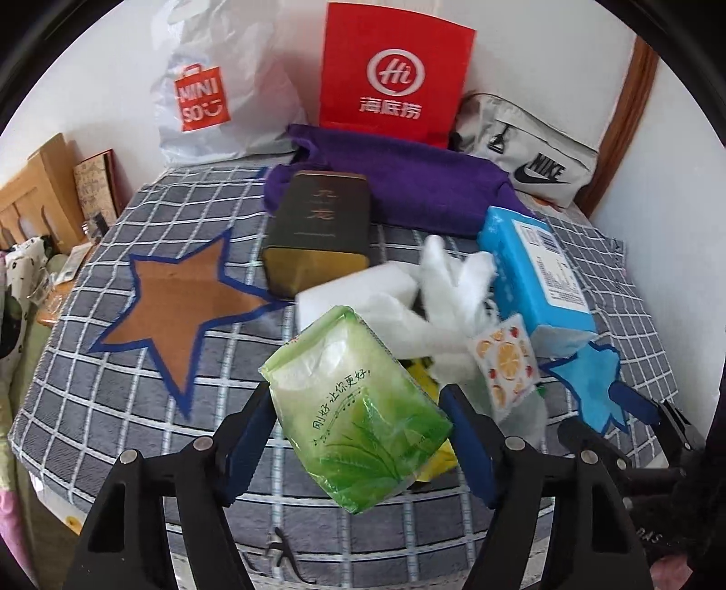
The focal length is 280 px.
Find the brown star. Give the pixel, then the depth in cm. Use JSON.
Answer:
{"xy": [182, 300], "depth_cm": 21.6}

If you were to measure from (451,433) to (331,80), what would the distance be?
472mm

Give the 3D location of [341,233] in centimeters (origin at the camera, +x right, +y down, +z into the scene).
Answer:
(-1.2, -6.0, 19.7)

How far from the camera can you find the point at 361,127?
38.9 cm

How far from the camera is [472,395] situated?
16.4cm

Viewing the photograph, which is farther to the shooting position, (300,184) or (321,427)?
(300,184)

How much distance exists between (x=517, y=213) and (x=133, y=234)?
46.5cm

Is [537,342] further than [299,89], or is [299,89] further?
[299,89]

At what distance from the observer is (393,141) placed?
0.396 meters

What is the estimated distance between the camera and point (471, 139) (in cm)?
40.6

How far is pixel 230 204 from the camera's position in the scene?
0.301m

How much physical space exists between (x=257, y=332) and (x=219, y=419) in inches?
2.94

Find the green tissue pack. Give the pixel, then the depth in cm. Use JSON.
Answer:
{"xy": [359, 409], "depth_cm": 9.6}

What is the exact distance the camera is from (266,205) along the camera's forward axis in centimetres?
28.8

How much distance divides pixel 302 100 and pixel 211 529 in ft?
1.777

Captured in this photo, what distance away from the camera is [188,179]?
1.066 ft

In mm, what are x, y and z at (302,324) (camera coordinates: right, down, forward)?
(-35, 6, 170)

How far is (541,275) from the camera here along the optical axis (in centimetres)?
21.3
